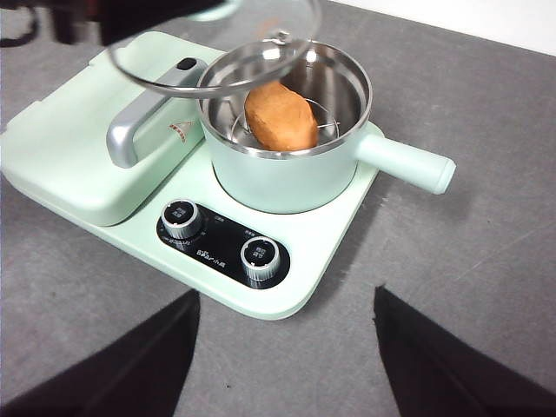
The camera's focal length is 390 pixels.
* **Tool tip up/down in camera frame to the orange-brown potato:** up
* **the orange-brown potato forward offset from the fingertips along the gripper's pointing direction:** 24.3 centimetres
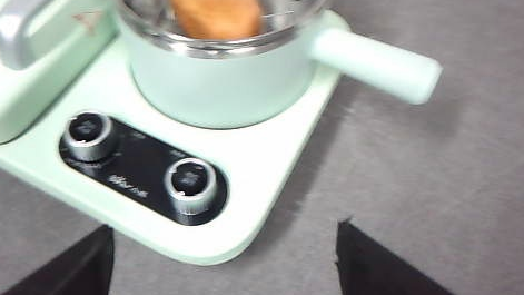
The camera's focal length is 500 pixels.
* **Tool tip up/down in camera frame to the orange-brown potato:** up
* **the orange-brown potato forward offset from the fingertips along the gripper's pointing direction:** 24.1 centimetres
